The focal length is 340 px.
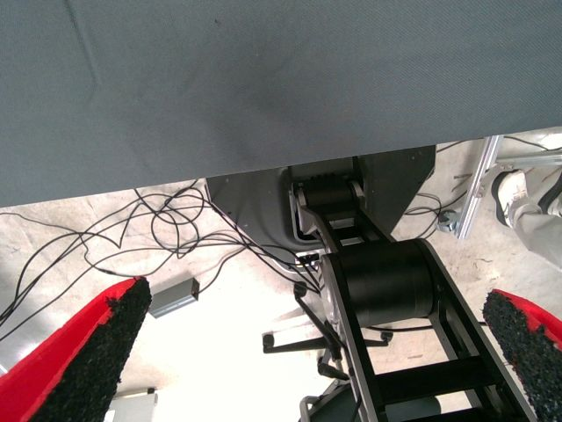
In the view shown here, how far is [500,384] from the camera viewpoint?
37.1 cm

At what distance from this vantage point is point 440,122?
0.22 m

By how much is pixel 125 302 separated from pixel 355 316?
1.326 ft

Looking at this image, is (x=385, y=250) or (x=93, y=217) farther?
(x=93, y=217)

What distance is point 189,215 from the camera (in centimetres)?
118.4

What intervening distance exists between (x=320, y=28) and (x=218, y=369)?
70.76 inches

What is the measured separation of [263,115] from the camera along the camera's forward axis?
0.665 feet

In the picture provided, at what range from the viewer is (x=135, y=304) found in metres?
0.09

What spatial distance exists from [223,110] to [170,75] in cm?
3.3

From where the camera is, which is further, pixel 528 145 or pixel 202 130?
pixel 528 145

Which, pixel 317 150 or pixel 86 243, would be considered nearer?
pixel 317 150

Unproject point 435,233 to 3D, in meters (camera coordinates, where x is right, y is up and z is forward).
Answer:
(0.592, -0.075, 1.361)

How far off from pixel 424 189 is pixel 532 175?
388 millimetres

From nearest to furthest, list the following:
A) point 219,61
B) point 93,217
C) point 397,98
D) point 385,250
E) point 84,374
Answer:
point 84,374 → point 219,61 → point 397,98 → point 385,250 → point 93,217

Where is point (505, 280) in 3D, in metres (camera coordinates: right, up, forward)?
(1.012, -0.307, 1.568)

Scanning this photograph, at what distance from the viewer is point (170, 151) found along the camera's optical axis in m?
0.21

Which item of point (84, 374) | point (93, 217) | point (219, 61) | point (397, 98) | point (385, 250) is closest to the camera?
point (84, 374)

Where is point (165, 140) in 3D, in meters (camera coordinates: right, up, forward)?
(-0.072, 0.044, 0.202)

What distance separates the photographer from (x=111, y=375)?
0.07 meters

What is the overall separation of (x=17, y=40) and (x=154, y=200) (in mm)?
1017

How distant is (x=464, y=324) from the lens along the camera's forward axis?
16.31 inches

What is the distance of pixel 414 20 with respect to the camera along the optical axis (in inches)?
7.26

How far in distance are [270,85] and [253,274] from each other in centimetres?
122.0
